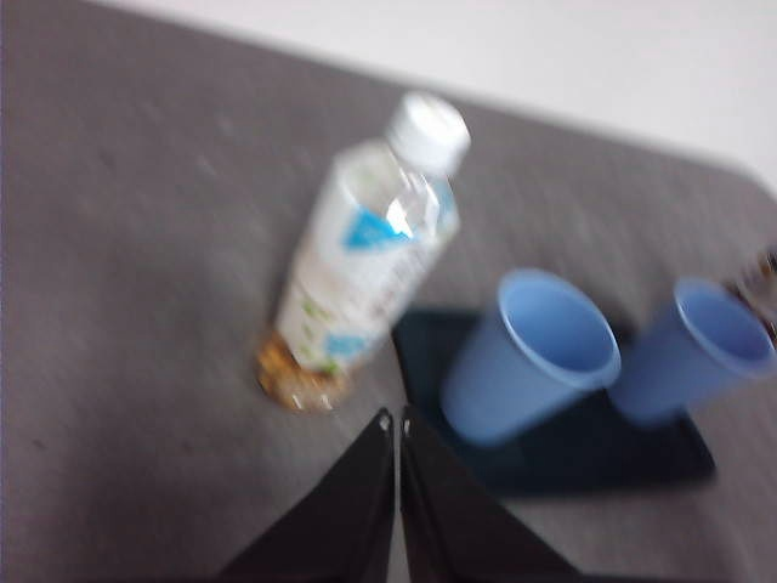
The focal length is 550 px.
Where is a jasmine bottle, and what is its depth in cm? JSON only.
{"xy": [370, 249], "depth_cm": 25.0}
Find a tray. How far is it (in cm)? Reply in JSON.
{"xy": [583, 443], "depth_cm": 42.3}
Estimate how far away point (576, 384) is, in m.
0.31
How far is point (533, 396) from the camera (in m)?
0.33
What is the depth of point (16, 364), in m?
0.31
